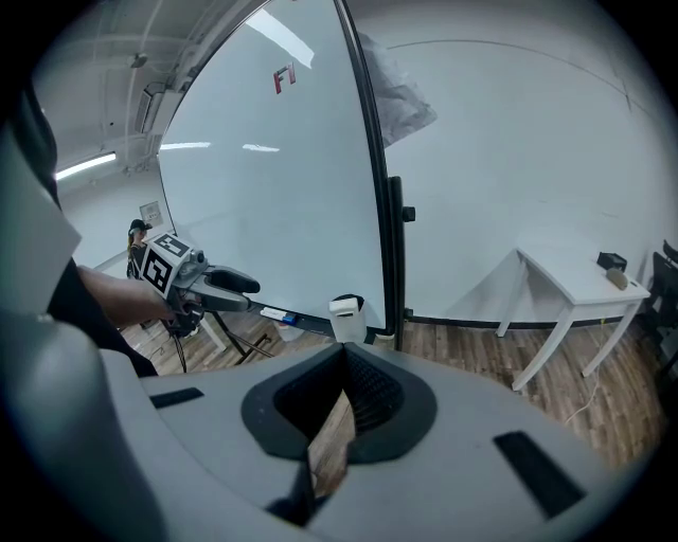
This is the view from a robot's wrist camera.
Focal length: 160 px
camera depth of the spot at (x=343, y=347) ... 3.8 in
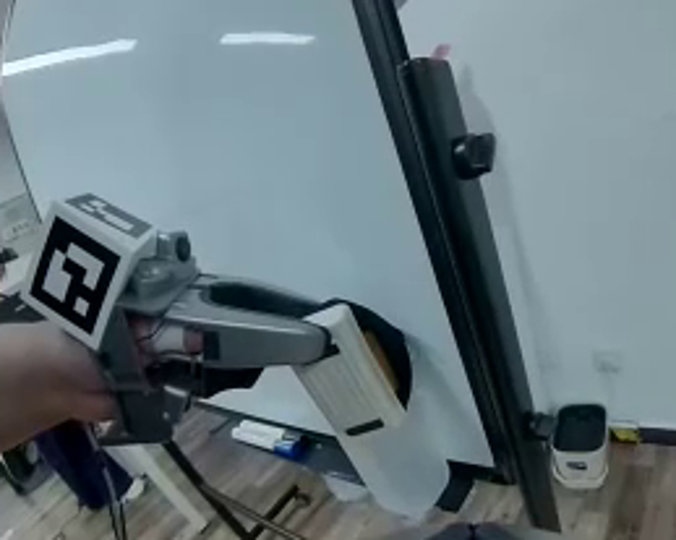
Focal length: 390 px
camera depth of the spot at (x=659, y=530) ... 28.4 in
